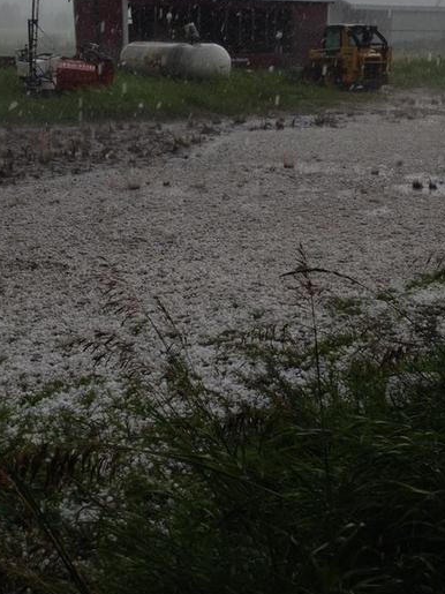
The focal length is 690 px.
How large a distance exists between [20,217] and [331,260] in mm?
3750

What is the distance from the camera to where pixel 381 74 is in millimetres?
21629

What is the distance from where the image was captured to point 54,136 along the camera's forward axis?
43.3 feet

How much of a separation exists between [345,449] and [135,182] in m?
7.40

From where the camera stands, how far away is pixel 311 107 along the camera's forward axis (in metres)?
18.0

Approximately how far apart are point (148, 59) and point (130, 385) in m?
18.4

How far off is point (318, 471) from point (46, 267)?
433 cm

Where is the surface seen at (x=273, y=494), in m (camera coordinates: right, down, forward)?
(0.16, 0.61, 2.22)

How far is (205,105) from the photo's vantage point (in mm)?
17327

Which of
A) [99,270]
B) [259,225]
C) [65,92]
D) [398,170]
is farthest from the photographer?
[65,92]

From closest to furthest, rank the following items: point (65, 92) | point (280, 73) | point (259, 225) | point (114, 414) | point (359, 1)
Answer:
point (114, 414) → point (259, 225) → point (65, 92) → point (280, 73) → point (359, 1)

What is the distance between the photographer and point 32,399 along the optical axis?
13.8ft

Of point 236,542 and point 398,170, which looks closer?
point 236,542

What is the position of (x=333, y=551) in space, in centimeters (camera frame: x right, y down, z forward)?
(35, 79, 220)

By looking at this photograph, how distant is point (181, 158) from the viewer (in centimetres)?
1144

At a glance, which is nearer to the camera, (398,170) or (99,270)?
(99,270)

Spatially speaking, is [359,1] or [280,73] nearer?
[280,73]

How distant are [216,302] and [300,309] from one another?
2.16ft

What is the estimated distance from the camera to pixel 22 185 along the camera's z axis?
9.59 meters

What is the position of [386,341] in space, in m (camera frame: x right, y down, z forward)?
(1.12, 0.30, 4.70)

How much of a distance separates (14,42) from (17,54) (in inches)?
2199

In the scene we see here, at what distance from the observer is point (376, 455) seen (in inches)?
93.5

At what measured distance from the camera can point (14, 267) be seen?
6.31 metres
